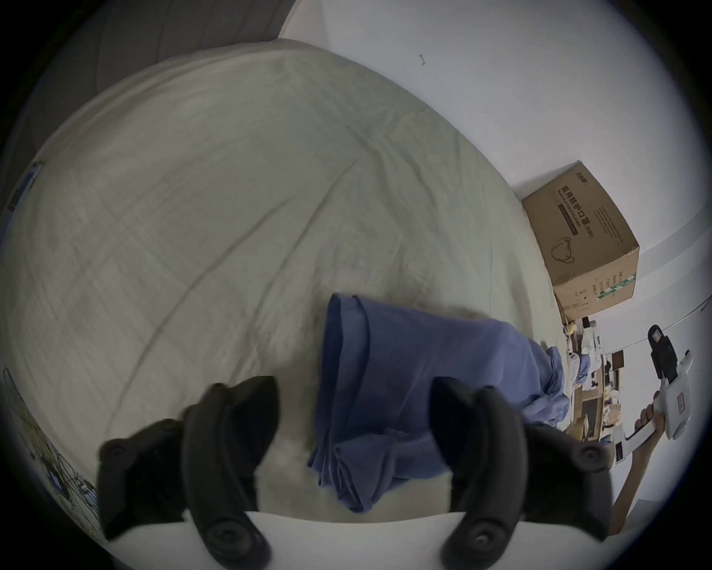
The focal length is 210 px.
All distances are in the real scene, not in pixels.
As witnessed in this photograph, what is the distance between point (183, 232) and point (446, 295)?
231mm

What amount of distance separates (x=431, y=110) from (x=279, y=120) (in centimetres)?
79.4

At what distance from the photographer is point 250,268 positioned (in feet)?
0.393

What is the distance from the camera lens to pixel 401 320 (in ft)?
0.449

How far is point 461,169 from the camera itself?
16.08 inches

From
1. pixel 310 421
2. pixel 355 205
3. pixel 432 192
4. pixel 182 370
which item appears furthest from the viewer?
pixel 432 192

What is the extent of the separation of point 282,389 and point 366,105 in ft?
1.508

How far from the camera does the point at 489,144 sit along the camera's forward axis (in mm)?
745

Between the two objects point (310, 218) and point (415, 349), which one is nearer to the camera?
point (415, 349)

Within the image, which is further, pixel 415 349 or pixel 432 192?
pixel 432 192

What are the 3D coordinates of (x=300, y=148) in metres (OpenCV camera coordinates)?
(-0.056, -0.139, 0.179)

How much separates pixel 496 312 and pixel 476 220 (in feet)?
0.565

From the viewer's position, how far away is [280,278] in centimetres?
12.7

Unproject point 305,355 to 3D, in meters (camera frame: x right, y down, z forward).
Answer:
(-0.030, 0.041, 0.118)

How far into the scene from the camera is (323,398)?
0.356 ft

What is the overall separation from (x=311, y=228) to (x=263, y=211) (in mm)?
38

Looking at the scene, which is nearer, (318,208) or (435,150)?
(318,208)

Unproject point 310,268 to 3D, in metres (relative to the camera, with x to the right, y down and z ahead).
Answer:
(-0.031, -0.012, 0.140)

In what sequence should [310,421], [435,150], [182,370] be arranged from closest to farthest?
[182,370] < [310,421] < [435,150]

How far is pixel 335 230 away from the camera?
0.531 feet

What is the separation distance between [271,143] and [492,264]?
348 millimetres

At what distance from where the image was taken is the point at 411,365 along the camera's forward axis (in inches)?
4.98

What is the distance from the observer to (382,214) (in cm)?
19.7
